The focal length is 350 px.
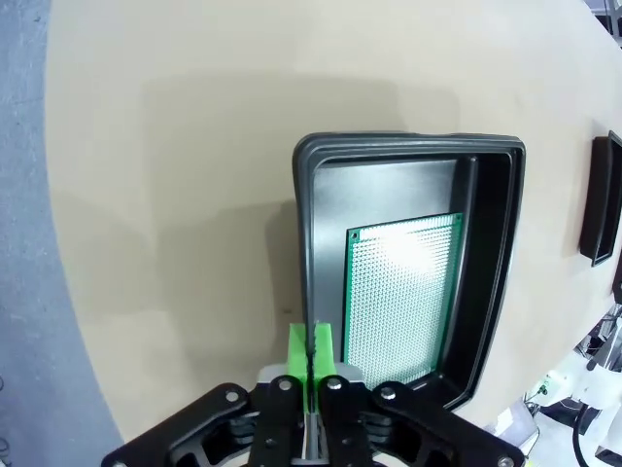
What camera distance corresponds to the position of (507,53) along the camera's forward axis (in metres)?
0.229

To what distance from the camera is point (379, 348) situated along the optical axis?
0.186 m

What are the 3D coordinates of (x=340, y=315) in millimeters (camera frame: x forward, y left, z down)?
(166, -14, 37)

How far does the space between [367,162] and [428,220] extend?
48 millimetres

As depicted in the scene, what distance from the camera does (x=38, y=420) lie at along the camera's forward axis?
88.1cm

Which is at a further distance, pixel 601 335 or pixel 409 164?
pixel 601 335

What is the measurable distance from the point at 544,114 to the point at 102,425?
1.503m

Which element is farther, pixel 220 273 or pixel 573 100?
pixel 573 100

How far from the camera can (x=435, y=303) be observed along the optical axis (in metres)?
0.190

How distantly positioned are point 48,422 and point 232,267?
4.489 feet

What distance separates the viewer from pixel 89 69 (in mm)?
117

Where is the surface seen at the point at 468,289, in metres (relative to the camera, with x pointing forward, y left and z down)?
(0.191, -0.093, 0.030)

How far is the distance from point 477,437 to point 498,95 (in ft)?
0.823

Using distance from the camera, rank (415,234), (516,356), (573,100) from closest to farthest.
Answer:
1. (415,234)
2. (573,100)
3. (516,356)

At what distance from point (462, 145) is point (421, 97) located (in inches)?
3.42

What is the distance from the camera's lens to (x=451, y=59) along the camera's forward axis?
7.97 inches

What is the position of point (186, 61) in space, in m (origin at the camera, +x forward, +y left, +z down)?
(0.136, 0.056, -0.079)

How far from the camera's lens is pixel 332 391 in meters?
0.103

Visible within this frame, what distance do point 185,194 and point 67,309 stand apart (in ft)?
3.365

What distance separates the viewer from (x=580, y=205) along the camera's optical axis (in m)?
0.364

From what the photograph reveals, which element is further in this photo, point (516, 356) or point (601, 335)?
point (601, 335)

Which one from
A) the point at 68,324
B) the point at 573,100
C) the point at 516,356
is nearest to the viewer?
the point at 573,100

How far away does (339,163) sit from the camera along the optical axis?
139 millimetres
